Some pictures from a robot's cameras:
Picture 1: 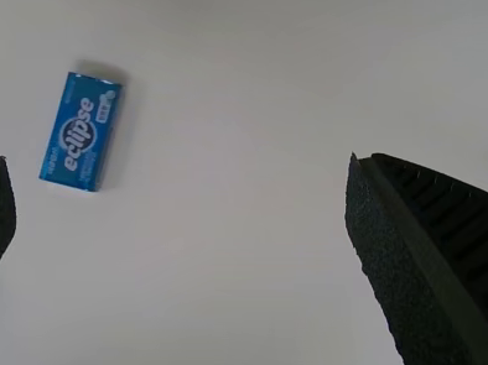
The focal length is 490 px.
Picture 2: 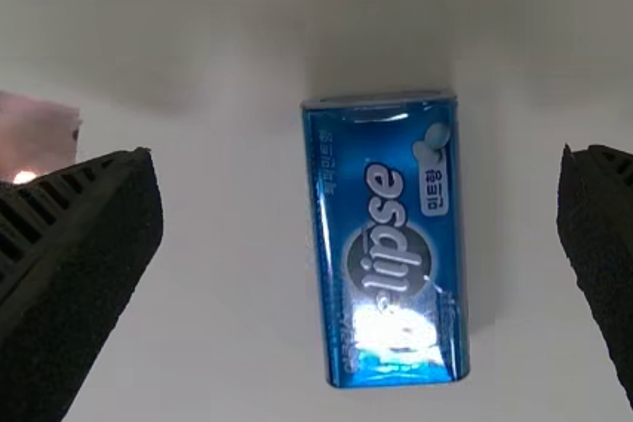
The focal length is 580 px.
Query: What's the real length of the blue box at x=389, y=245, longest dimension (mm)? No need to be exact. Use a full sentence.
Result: A ruler laid along the blue box at x=389, y=245 would read about 75 mm.
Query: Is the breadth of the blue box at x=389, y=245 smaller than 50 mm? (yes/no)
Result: yes
